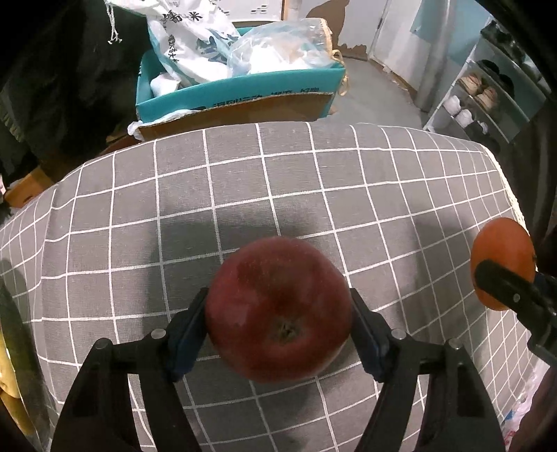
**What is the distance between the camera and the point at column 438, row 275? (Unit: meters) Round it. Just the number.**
0.15

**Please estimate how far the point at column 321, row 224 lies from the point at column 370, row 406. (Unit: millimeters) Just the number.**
147

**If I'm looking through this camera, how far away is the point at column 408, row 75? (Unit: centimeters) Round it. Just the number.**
97

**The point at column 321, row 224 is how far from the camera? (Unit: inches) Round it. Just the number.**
6

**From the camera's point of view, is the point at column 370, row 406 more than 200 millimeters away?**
no

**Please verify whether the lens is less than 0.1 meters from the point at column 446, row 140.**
no

